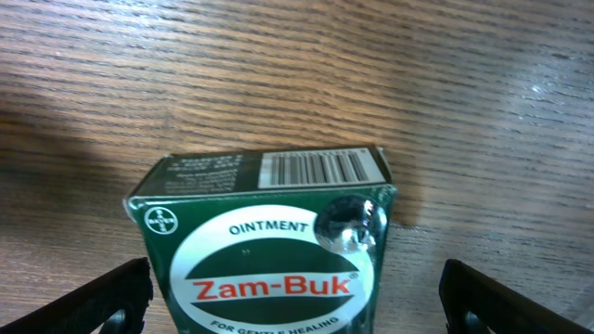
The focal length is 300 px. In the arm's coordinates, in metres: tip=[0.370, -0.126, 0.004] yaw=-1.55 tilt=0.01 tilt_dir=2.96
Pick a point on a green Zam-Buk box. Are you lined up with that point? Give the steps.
Green Zam-Buk box: at (263, 222)
Where the gripper would land: (294, 274)
Gap right in the picture ≈ -0.007 m
Gap up in the picture ≈ 0.027 m
Picture right, in the arm's axes = (cos(yaw), sin(yaw)) = (cos(-1.55), sin(-1.55)) = (0.021, -1.000)
Picture up, in the arm's axes = (-sin(yaw), cos(yaw)) = (1.000, 0.021)
Move = gap right × picture right + gap up × picture up = -0.007 × (0.021, -1.000) + 0.027 × (1.000, 0.021) = (0.027, 0.008) m
Target = tip + move = (0.370, -0.126) + (0.027, 0.008) = (0.397, -0.118) m
Distance to move = √(0.027² + 0.008²) = 0.028 m
Lined up (within 0.02 m)? 0.028 ≥ 0.02, so no
